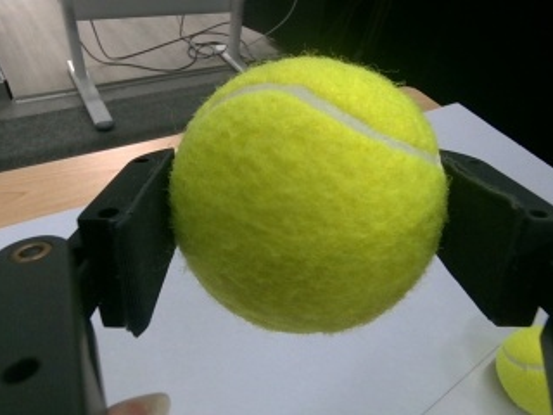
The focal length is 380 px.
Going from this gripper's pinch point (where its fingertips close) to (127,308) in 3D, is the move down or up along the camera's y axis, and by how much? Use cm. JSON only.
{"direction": "down", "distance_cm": 2.6}

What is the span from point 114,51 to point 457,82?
1.690 meters

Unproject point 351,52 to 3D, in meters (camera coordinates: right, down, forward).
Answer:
(0.337, -0.694, 1.679)

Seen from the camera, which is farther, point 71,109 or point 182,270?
point 71,109

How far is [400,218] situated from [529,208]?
2.6 cm

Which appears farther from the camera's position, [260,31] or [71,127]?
[260,31]

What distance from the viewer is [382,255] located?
8.1cm

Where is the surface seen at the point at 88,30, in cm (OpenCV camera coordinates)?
(-104.3, -98.5, 207.7)

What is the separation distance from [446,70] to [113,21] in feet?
6.276

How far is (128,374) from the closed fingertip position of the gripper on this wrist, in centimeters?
22.3

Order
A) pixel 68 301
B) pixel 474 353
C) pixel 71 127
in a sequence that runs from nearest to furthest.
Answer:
pixel 68 301 → pixel 474 353 → pixel 71 127

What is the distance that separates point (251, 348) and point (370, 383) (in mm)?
95

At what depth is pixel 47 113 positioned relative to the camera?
5.022 feet

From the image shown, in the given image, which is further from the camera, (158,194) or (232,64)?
(232,64)

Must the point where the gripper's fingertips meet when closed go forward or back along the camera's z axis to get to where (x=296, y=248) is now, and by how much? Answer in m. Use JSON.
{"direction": "back", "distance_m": 0.029}

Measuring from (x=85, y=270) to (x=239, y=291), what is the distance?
3.3 cm

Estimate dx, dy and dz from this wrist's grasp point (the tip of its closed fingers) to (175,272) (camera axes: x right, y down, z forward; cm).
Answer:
(-9.2, 6.0, 21.6)

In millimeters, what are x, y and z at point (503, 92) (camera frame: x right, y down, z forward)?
(724, -366, 1184)

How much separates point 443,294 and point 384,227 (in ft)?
1.046

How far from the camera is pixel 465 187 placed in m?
0.092

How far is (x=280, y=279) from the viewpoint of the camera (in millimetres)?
82

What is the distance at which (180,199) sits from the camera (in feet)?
0.303

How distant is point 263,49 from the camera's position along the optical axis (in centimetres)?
230.4

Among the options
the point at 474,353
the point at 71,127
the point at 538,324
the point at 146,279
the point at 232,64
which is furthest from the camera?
the point at 232,64

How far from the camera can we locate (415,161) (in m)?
0.083

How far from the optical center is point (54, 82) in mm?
1690

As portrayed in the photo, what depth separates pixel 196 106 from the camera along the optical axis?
1763 mm
